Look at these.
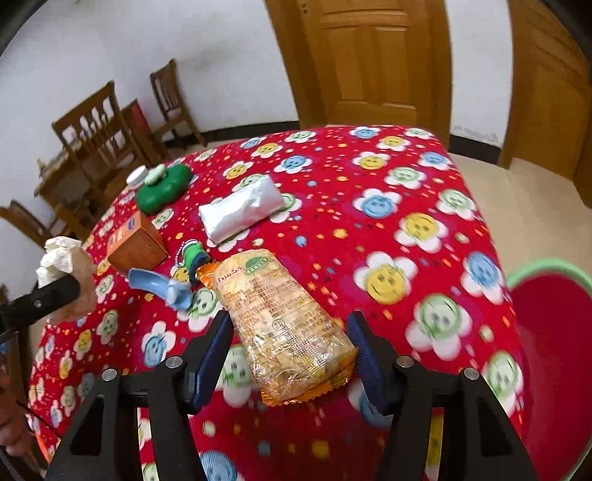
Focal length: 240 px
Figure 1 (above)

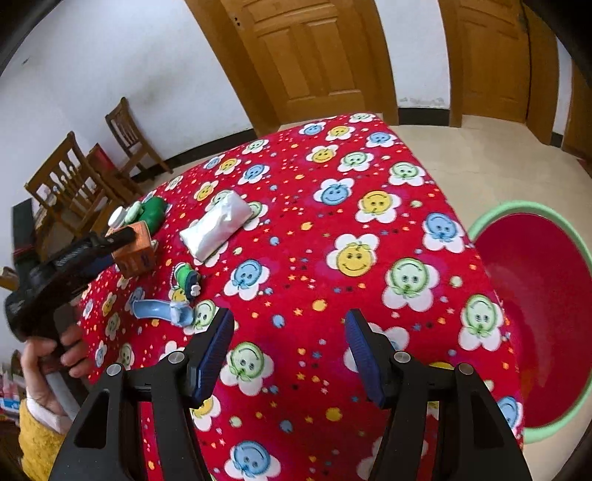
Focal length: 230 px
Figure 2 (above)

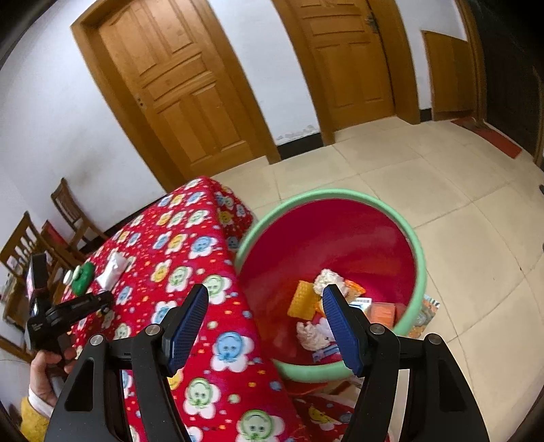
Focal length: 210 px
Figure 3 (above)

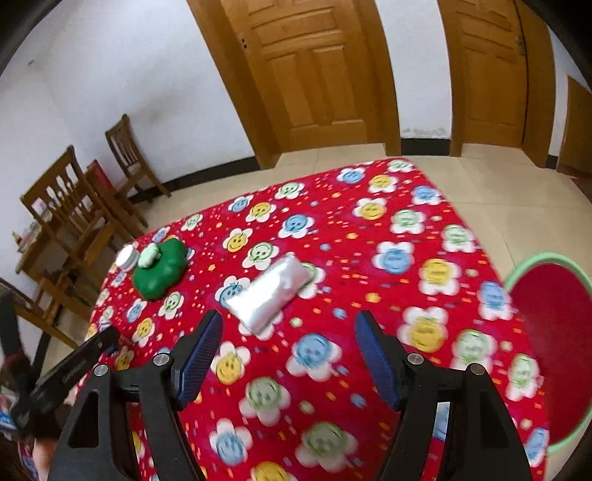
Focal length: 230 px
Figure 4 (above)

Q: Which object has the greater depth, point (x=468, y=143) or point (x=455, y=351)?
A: Point (x=468, y=143)
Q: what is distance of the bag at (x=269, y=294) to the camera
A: 18.0 centimetres
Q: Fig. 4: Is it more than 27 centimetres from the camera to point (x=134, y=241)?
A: Yes
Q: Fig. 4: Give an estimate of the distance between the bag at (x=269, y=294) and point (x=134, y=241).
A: 35.6 centimetres
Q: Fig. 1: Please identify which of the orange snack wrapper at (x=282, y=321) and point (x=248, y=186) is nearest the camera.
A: The orange snack wrapper at (x=282, y=321)
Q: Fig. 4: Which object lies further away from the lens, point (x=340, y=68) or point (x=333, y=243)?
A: Point (x=340, y=68)
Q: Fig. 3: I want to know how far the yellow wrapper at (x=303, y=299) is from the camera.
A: 39.1 centimetres
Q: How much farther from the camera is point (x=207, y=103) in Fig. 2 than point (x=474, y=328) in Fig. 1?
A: 119.2 centimetres
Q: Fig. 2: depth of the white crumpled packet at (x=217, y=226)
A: 20.0 centimetres
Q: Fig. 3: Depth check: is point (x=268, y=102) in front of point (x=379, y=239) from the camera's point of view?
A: No
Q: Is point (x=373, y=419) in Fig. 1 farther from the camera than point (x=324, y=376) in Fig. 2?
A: No
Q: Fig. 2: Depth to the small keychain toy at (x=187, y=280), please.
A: 18.4 centimetres
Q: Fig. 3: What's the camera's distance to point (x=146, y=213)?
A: 42.7 centimetres
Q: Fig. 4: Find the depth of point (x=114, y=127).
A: 131.0 centimetres
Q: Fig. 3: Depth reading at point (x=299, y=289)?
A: 39.4 centimetres
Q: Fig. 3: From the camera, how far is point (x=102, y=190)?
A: 148.4 centimetres
